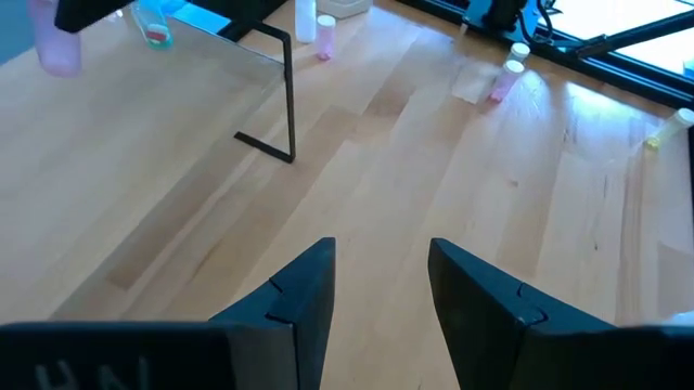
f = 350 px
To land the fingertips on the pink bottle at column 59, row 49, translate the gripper two hundred six millimetres left, seventy millimetres up and one hundred fifty-six millimetres forward.
